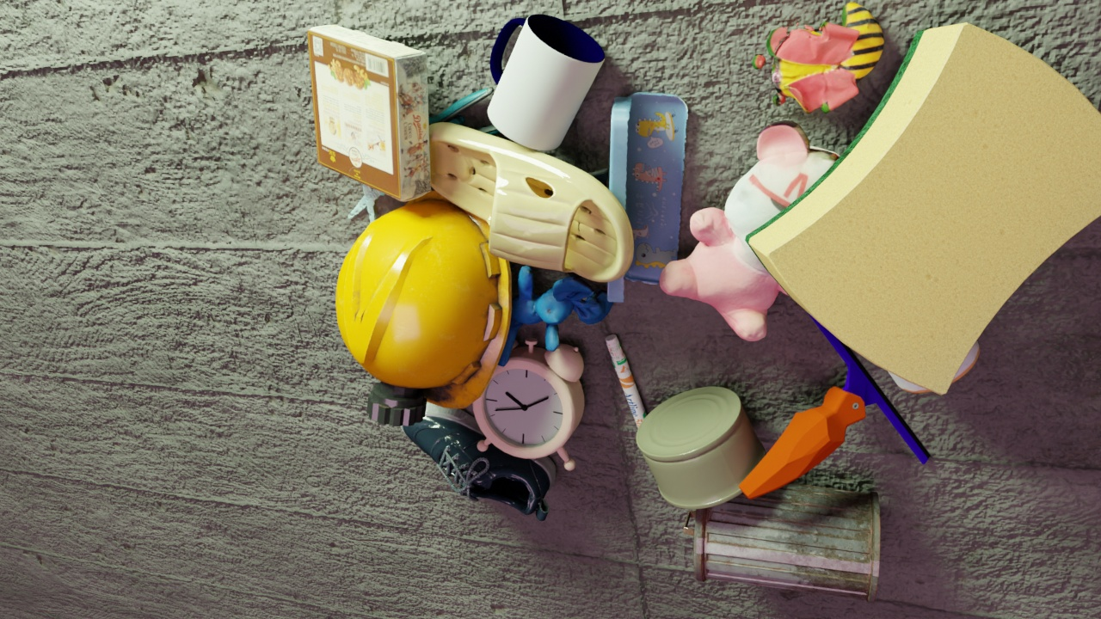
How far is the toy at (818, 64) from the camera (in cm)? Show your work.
Opposite edges: (766, 47), (884, 47)
Actual size parallel to the image plane ≈ 10.0 cm
Apparent size = 884 − 766 = 118 px
Focal length ≈ 790 px
Depth = focal length × actual size ÷ apparent size = 790 × 10.0 ÷ 118 = 66.9 cm
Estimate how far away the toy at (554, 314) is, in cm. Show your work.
Opposite edges: (524, 266), (501, 366)
Actual size parallel to the image plane ≈ 11.4 cm
Apparent size = √((524 − 501)² + (366 − 266)²) = 103 px
Depth = focal length × actual size ÷ apparent size = 790 × 11.4 ÷ 103 = 87.4 cm
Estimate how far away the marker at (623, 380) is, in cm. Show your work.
Opposite edges: (610, 334), (641, 422)
Actual size parallel to the image plane ≈ 11.1 cm
Apparent size = √((641 − 610)² + (422 − 334)²) = 93 px
Depth = focal length × actual size ÷ apparent size = 790 × 11.1 ÷ 93 = 94.3 cm
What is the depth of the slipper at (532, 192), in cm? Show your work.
Opposite edges: (430, 172), (634, 248)
Actual size parallel to the image plane ≈ 21.2 cm
Apparent size = √((634 − 430)² + (248 − 172)²) = 218 px
Depth = focal length × actual size ÷ apparent size = 790 × 21.2 ÷ 218 = 76.8 cm
